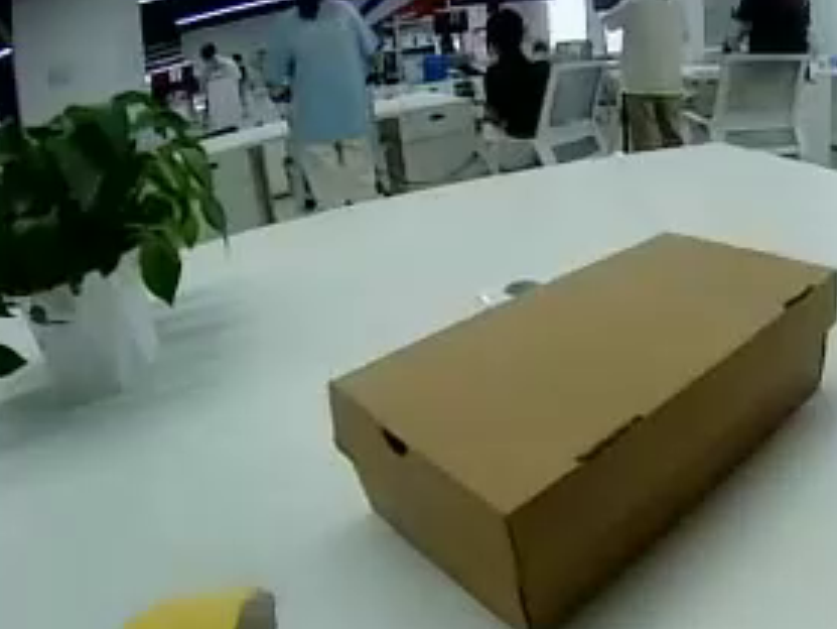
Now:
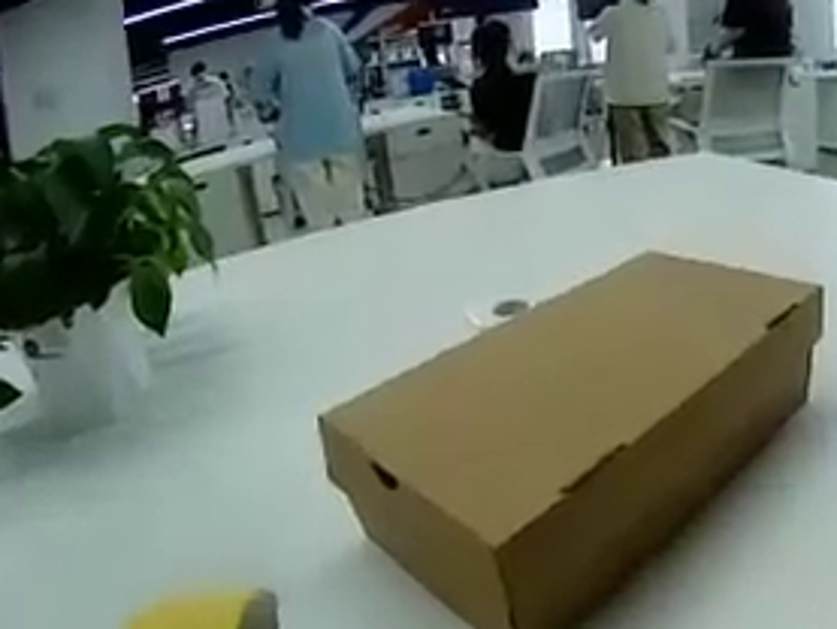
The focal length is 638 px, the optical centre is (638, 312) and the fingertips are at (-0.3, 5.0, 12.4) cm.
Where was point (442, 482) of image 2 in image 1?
[452, 449]
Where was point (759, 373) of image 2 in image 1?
[773, 355]
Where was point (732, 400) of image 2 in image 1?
[746, 381]
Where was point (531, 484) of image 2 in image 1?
[544, 455]
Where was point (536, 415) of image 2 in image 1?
[549, 386]
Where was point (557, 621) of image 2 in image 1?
[565, 596]
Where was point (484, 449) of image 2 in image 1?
[496, 418]
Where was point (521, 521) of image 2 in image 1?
[534, 488]
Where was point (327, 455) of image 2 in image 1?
[336, 422]
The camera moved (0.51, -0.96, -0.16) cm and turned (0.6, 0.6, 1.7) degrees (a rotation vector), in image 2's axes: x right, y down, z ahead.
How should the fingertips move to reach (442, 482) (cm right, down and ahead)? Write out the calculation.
Match in image 1: (452, 449)
Lens distortion: too large to triangulate
Estimated depth ≈ 26.2 cm
Right of the camera ≈ -8.5 cm
Down from the camera ≈ 7.4 cm
Offset = (right, down, depth) - fingertips = (-8.5, 7.4, 26.2) - (-0.3, 5.0, 12.4) = (-8.2, 2.4, 13.8) cm
Is that point where the fingertips would close? no
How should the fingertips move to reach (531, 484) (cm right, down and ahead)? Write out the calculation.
Match in image 1: (544, 455)
Lens distortion: too large to triangulate
Estimated depth ≈ 26.0 cm
Right of the camera ≈ -4.5 cm
Down from the camera ≈ 7.3 cm
Offset = (right, down, depth) - fingertips = (-4.5, 7.3, 26.0) - (-0.3, 5.0, 12.4) = (-4.2, 2.3, 13.6) cm
Is that point where the fingertips would close? no
